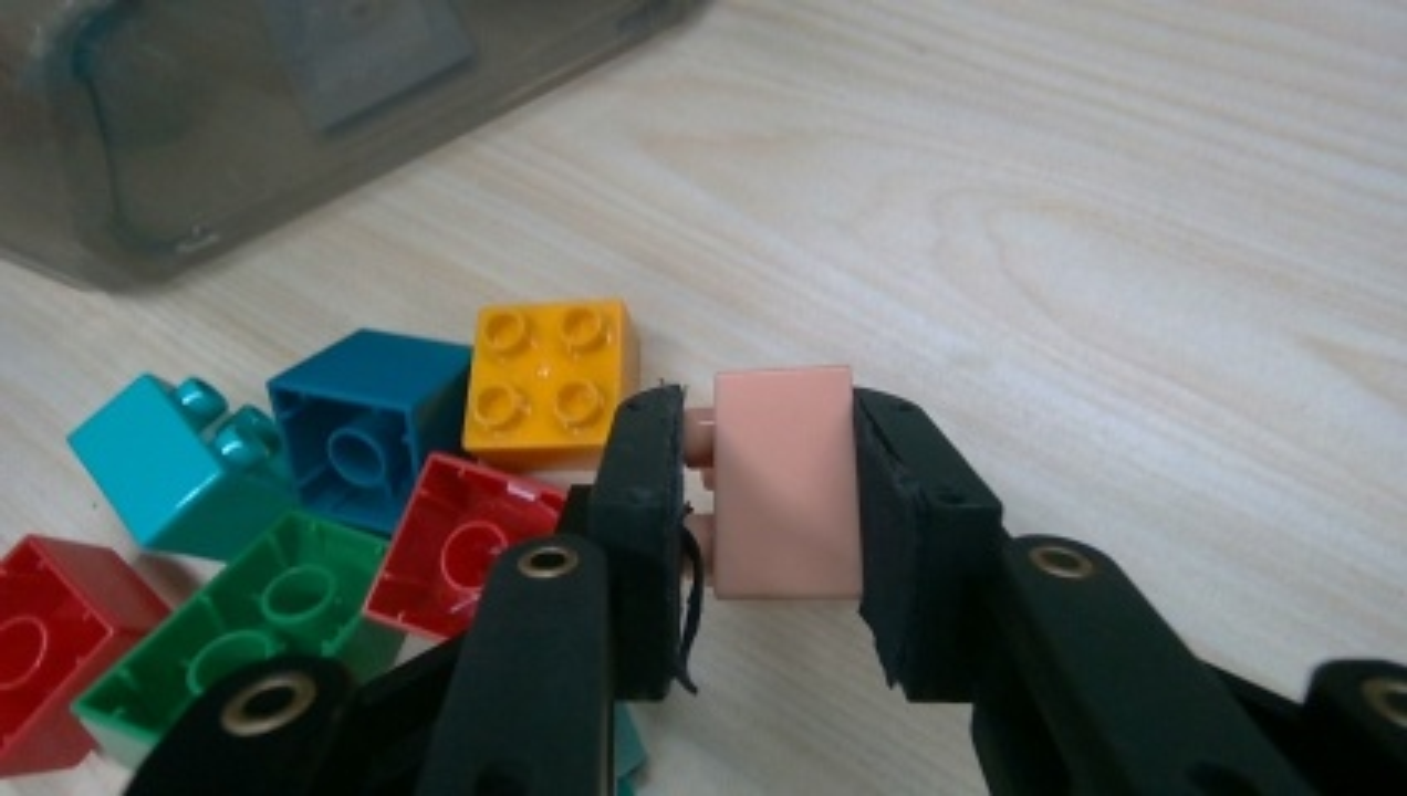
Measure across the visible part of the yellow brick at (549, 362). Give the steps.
Physical size ≈ 3.4 cm
Opposite edges: (549, 303), (549, 465)
Size in the image = 465 - 303 = 162 px
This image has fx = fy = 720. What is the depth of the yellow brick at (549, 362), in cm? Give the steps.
Depth = focal length · physical size / size in the image = 720 · 3.4 / 162 = 15.1 cm
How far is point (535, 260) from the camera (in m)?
0.178
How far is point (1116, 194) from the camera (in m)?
0.167
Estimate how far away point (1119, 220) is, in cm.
16.4
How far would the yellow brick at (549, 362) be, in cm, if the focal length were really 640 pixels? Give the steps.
Depth = focal length · physical size / size in the image = 640 · 3.4 / 162 = 13.4 cm
